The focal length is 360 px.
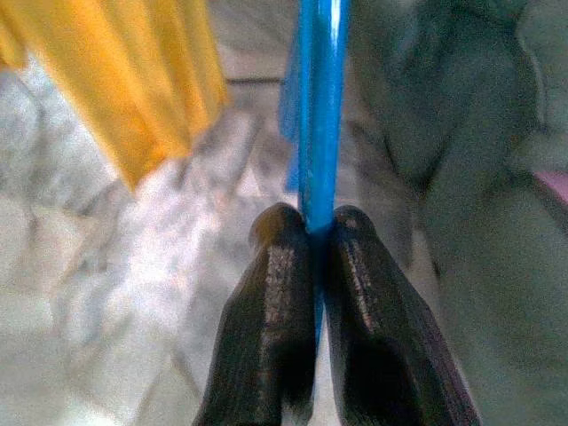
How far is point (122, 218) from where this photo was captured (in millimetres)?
917

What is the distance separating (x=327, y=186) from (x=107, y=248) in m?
0.91

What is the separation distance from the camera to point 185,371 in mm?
755

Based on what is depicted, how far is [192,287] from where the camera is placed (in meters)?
0.84

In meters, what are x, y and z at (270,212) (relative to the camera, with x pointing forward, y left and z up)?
(0.091, 0.003, -0.001)

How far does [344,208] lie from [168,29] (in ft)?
2.31

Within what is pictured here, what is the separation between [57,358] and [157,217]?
1.198 ft

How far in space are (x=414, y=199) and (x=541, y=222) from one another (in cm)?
50.4

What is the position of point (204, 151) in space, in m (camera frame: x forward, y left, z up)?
(1.039, 0.227, 0.167)

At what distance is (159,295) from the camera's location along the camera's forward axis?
0.83 meters

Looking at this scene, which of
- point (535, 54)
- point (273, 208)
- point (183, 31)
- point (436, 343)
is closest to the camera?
point (436, 343)

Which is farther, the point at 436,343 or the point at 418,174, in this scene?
the point at 418,174

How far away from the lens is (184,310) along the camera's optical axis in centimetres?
81.5

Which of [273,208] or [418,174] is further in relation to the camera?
[418,174]

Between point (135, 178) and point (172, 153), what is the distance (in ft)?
0.36

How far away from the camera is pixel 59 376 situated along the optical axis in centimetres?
74.4

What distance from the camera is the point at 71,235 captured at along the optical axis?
891 mm

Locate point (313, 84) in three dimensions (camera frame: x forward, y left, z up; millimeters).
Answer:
(73, -6, 25)

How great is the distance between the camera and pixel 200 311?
2.673 feet

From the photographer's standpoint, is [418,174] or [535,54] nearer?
[535,54]

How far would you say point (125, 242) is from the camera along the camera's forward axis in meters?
0.89

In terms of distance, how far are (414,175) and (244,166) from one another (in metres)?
0.45

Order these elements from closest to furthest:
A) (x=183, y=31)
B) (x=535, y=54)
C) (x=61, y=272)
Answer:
1. (x=535, y=54)
2. (x=183, y=31)
3. (x=61, y=272)
